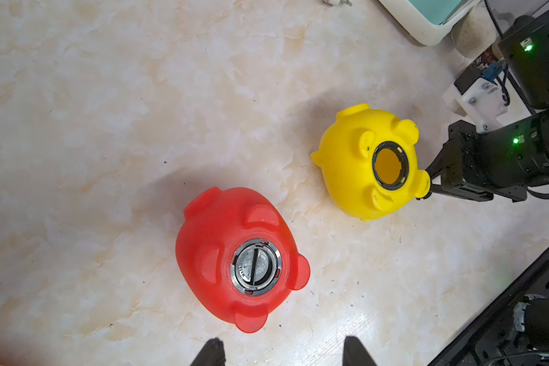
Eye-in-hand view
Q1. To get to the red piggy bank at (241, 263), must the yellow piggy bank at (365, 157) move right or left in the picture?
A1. Left.

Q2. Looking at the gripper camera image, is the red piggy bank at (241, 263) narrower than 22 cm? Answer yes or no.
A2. Yes.

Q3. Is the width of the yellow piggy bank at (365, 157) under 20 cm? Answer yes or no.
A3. Yes.

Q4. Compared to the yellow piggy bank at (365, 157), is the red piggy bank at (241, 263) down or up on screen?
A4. Down.

